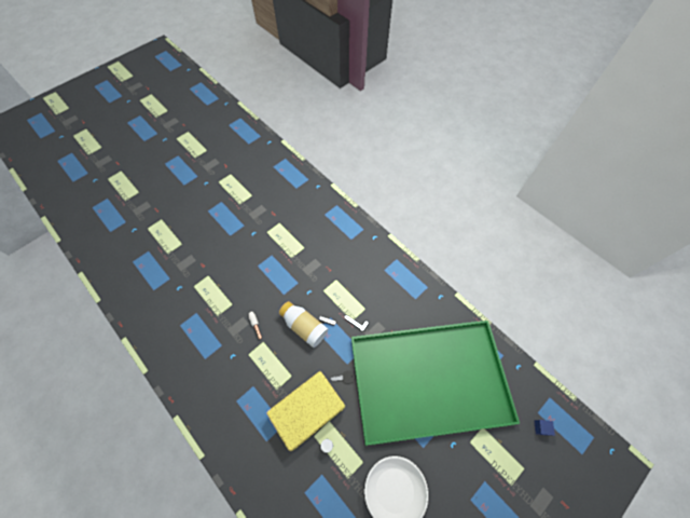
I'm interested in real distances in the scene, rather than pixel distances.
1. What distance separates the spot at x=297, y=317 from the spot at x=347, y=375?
About 5.5 inches.
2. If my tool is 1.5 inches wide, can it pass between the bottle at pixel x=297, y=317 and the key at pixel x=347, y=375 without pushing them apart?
Yes.
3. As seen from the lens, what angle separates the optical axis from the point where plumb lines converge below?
About 26°.
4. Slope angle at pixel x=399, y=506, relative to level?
About 1°.
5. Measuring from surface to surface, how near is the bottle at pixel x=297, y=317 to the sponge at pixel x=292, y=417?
About 1.9 inches.
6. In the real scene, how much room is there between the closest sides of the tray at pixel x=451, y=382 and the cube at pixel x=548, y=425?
About 1.3 inches.
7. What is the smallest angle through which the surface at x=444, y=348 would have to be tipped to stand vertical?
About 90°.
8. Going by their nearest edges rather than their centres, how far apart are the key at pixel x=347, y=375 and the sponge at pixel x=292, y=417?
About 0.3 inches.
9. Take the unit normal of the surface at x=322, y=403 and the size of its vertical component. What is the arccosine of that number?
About 0°.
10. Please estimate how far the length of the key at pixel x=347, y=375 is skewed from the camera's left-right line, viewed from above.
About 6°.
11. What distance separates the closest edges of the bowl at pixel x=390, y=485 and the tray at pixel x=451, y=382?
About 0.9 inches.
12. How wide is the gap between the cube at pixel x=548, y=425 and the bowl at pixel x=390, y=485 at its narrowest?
About 8.4 inches.
